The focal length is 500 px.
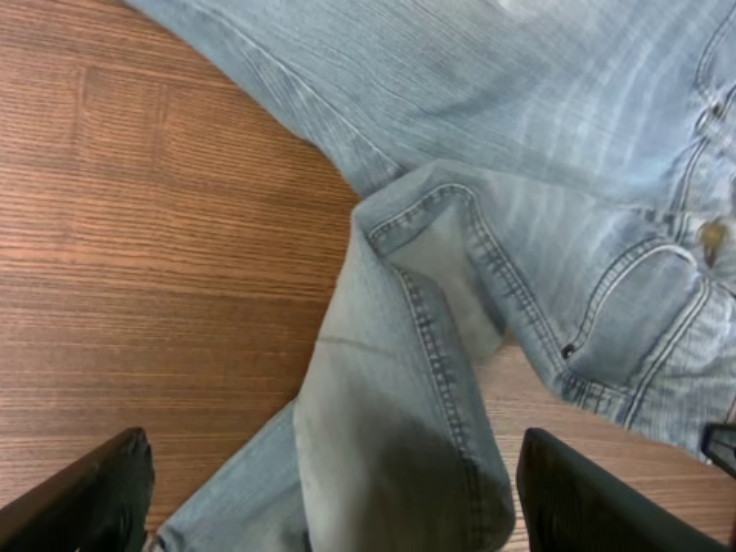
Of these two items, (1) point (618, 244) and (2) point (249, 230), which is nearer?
(2) point (249, 230)

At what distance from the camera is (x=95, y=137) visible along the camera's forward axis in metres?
0.227

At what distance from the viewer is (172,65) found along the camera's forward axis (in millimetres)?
235

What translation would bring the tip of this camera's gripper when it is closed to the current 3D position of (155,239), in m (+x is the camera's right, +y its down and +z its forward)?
(-0.101, -0.052, 0.150)

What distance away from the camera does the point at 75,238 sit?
0.758 ft

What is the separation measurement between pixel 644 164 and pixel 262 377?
0.951 feet

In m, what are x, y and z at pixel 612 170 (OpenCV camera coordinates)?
(0.163, -0.070, 0.340)

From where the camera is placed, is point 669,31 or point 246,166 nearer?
point 246,166

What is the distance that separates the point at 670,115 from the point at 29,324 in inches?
16.07

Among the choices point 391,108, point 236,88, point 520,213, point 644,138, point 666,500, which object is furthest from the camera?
point 666,500

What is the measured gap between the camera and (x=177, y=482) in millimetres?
268

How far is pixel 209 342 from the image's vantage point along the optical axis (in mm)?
263

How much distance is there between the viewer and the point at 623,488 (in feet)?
0.236

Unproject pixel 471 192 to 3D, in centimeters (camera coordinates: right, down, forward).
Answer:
(6.0, -4.9, 29.6)

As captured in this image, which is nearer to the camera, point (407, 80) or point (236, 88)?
point (236, 88)

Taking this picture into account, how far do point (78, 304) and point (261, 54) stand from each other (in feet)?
0.508

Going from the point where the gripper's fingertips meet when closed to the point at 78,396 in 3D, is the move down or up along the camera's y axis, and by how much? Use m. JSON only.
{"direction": "down", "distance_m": 0.027}

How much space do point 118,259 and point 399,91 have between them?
0.176 metres

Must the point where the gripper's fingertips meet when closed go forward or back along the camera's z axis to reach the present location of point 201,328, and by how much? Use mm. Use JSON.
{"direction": "forward", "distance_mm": 166}

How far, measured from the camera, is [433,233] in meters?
0.295

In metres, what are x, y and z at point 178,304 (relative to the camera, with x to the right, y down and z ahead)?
(-0.099, 0.015, 0.254)

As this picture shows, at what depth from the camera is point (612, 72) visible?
1.081 feet

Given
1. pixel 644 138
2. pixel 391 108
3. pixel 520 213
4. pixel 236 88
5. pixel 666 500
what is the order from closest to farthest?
pixel 236 88, pixel 391 108, pixel 520 213, pixel 644 138, pixel 666 500

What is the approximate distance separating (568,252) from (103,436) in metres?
0.286

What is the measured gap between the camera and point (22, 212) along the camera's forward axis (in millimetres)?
221

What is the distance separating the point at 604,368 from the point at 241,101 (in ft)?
0.859

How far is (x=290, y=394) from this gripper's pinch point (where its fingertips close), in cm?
19.8
